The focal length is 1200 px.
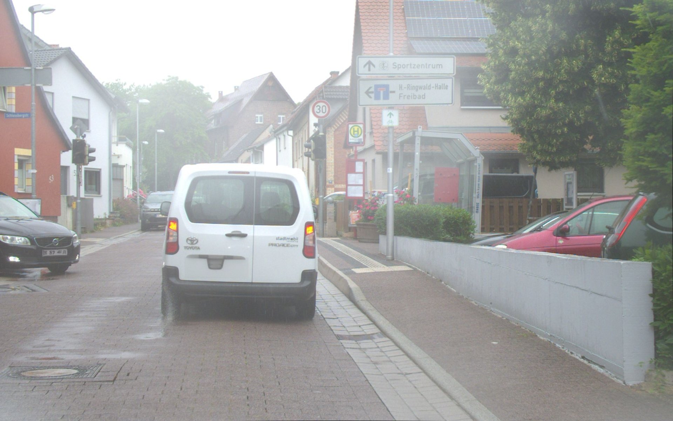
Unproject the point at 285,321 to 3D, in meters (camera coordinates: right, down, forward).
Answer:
(-0.55, 1.30, 13.61)

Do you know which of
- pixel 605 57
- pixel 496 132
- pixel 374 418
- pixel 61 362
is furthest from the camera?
pixel 496 132

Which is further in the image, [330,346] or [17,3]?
[17,3]

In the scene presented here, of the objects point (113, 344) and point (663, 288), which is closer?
point (663, 288)

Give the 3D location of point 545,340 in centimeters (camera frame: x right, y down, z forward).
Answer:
(196, 123, 1113)

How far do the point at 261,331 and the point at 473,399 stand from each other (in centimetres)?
470

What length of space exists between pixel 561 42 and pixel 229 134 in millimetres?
13434

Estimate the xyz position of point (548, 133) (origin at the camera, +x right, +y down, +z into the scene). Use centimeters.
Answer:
(452, -153, 2538)

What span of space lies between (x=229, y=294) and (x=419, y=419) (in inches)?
203

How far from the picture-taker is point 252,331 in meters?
12.9

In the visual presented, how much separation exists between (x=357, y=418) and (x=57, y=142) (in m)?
33.5

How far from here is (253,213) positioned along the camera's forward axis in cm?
1310

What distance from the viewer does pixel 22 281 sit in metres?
18.4

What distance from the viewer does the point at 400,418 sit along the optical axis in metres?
8.01

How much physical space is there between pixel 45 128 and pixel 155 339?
2083 centimetres

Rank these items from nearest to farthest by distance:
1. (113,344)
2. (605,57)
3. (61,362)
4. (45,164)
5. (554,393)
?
(554,393) < (61,362) < (113,344) < (605,57) < (45,164)

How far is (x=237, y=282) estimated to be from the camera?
13036 mm

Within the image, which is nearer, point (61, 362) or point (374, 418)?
point (374, 418)

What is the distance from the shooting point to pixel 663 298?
349 inches

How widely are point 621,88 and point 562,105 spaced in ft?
4.05

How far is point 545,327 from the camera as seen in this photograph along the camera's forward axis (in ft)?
37.3

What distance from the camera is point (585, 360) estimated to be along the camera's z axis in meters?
9.99

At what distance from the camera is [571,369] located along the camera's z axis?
9586mm
